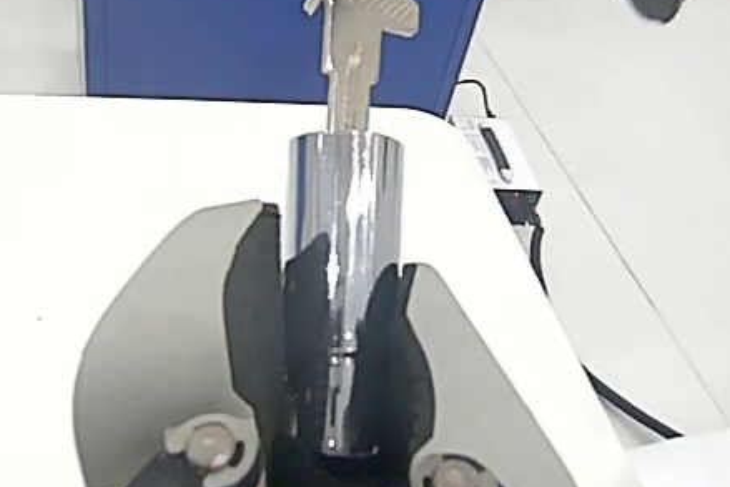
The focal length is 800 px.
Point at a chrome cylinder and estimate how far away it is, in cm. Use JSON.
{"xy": [348, 178], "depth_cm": 12.1}
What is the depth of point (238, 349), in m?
0.102
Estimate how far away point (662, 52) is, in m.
2.343
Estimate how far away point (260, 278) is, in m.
0.115
